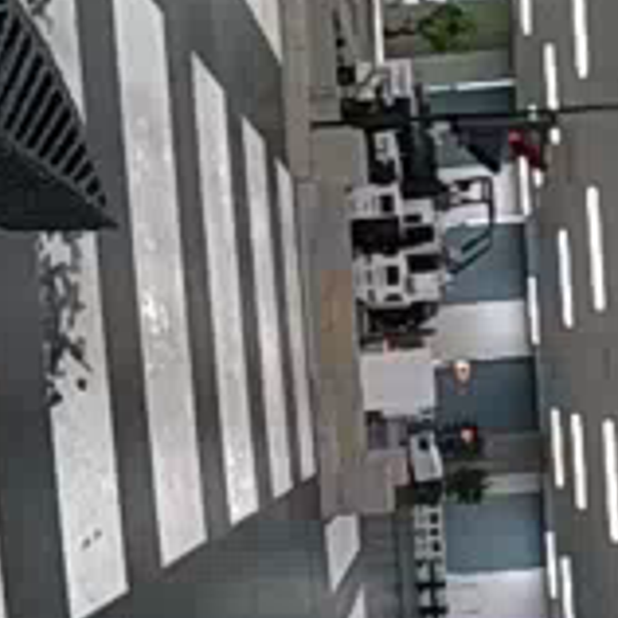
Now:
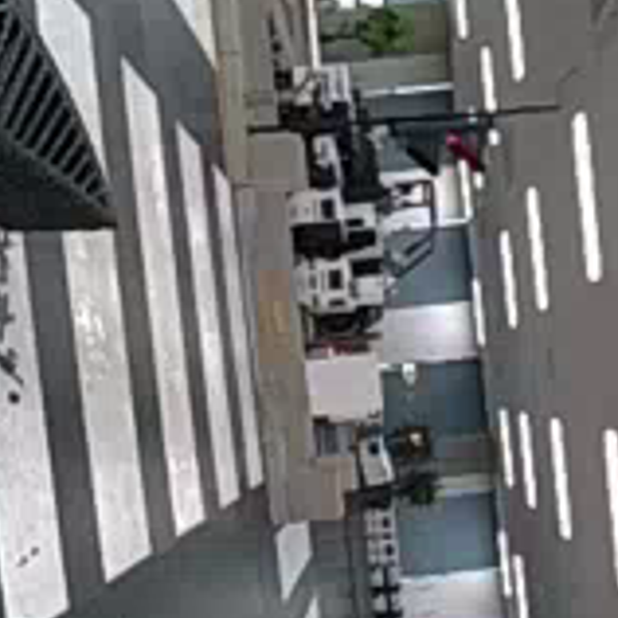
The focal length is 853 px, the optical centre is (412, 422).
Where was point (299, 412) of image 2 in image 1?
[352, 406]
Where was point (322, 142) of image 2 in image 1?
[383, 138]
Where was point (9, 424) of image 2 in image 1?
[77, 409]
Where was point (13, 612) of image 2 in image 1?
[75, 593]
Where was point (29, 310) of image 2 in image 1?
[98, 299]
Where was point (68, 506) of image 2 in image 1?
[129, 491]
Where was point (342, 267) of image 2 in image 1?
[399, 263]
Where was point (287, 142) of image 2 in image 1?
[348, 138]
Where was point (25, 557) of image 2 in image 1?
[88, 540]
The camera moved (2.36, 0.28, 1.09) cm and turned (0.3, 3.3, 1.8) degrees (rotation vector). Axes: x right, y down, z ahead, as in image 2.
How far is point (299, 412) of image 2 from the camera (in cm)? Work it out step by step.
Same point in image 1: (352, 406)
Lens distortion: small
With the camera's turn undone = (352, 406) rotated by (-0.3, -3.3, -1.8) degrees = (302, 413)
Parallax in x = 302 − 299 = 3 px, too small to triangulate
Estimated depth ≈ 745.8 cm
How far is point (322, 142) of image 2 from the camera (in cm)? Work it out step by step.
Same point in image 1: (383, 138)
Lens distortion: small
With the camera's turn undone = (383, 138) rotated by (-0.3, -3.3, -1.8) degrees = (325, 144)
Parallax in x = 325 − 322 = 3 px, too small to triangulate
Estimated depth ≈ 878.7 cm
